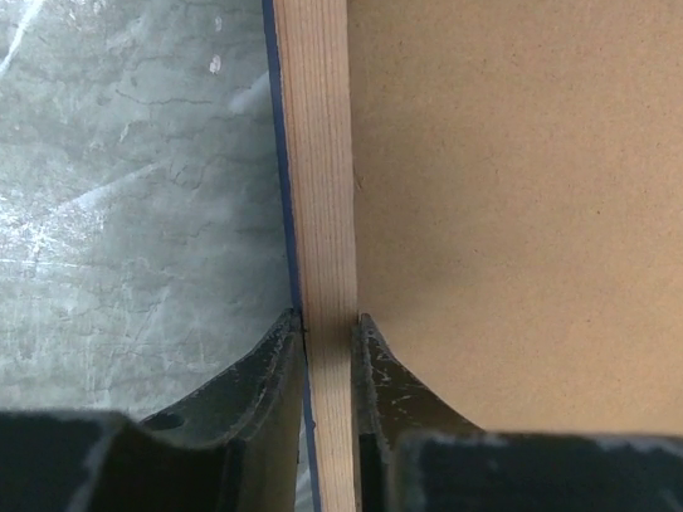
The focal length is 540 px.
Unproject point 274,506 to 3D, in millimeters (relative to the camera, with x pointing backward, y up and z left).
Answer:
(-85, -40, 10)

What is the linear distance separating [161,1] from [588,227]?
13.1cm

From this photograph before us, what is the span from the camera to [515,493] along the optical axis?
0.031 metres

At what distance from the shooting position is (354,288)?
139mm

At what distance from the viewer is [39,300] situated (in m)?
0.139

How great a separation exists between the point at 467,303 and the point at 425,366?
2.4 cm

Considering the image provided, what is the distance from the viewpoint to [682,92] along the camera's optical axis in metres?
0.150

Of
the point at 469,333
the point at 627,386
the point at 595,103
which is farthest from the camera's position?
the point at 627,386

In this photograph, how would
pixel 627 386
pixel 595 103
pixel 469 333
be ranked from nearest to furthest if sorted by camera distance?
pixel 595 103
pixel 469 333
pixel 627 386

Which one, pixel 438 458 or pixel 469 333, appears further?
pixel 469 333

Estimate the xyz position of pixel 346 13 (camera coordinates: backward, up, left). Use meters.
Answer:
(-0.111, 0.050, -0.001)

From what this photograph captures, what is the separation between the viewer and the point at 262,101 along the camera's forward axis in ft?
0.431

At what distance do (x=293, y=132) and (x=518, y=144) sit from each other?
64mm

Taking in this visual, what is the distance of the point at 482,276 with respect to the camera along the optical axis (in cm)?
16.1

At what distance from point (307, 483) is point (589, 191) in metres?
0.136

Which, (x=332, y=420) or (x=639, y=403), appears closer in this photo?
(x=332, y=420)

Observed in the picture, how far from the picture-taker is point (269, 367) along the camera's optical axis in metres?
0.101

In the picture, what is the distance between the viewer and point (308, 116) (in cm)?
11.7

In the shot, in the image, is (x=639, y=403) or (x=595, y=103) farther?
(x=639, y=403)

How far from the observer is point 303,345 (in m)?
0.137

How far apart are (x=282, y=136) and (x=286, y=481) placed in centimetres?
7.5

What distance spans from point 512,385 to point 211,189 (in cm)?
11.9

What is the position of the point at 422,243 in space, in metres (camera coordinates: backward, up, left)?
(-0.151, 0.003, -0.022)
